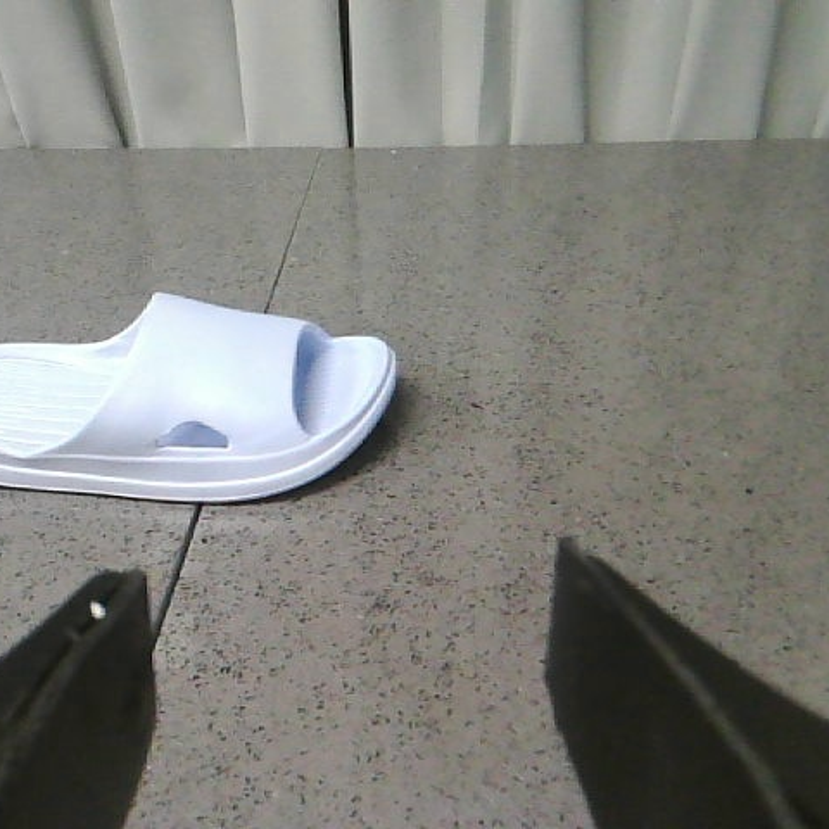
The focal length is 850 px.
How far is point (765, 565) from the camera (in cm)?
33.5
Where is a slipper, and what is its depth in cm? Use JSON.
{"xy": [209, 401], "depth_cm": 37.4}
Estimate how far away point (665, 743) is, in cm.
8.0
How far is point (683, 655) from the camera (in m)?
0.085
